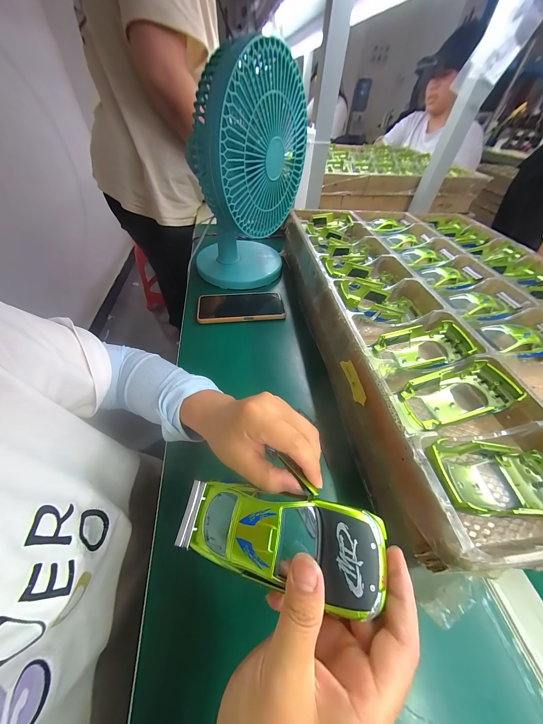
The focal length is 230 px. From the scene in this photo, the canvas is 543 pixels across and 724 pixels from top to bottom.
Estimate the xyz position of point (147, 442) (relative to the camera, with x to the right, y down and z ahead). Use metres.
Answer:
(-0.283, 0.183, 0.527)

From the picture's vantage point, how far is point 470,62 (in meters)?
0.473

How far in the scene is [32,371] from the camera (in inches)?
7.73

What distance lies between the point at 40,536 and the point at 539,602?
41.8 centimetres

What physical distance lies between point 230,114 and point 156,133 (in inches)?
18.27

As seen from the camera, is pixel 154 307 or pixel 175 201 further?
pixel 154 307

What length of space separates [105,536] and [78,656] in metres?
0.084

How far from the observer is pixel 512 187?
1334mm

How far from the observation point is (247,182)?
357 millimetres

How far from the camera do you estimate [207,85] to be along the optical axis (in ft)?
0.937

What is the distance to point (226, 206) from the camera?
35.4 cm

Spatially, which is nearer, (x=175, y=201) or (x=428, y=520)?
(x=428, y=520)

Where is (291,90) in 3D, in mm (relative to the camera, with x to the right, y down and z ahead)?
(31, -421, 358)

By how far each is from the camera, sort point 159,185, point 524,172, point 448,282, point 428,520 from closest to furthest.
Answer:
point 428,520 → point 448,282 → point 159,185 → point 524,172

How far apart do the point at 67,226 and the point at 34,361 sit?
4.420 ft

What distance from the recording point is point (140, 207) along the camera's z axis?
2.215 ft

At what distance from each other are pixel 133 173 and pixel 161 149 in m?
0.099

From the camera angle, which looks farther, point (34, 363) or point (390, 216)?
point (390, 216)

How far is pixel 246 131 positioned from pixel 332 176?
408 mm

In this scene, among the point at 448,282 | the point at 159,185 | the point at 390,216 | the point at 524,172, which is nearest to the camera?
the point at 448,282

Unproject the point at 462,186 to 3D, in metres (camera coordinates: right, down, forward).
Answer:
(0.568, -0.524, 0.689)

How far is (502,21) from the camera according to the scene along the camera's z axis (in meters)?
0.429

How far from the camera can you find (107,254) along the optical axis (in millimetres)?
1363
